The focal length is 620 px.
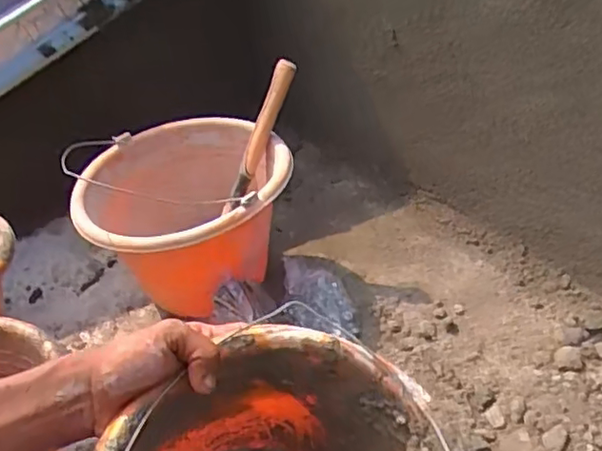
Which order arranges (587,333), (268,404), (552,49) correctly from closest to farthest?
(268,404) < (552,49) < (587,333)

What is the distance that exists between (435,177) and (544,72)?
24.1cm

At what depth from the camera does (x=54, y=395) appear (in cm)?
38.6

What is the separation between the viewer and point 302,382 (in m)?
0.47

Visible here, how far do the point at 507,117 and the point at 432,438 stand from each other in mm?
407

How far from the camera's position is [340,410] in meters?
0.48

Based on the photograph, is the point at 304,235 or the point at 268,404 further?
the point at 304,235

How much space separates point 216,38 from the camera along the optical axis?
101.2cm

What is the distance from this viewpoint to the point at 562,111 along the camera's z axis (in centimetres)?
64.9

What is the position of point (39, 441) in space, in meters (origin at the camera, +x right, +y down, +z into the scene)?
(-0.164, 0.136, 0.384)

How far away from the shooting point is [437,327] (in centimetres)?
71.5

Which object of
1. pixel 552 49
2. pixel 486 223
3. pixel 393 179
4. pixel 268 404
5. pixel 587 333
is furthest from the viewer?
pixel 393 179

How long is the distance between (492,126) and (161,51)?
512 millimetres

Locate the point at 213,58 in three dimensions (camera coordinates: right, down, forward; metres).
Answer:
(-0.149, -0.287, 1.050)

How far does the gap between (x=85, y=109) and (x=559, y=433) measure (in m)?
0.74

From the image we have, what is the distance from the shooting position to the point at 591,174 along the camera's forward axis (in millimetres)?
657

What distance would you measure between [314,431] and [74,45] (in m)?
0.63

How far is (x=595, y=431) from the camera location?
596 mm

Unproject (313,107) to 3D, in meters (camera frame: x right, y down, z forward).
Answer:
(0.020, -0.182, 0.954)

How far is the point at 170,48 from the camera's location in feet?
3.16

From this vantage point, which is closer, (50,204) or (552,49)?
(552,49)

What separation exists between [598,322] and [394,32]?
418 millimetres
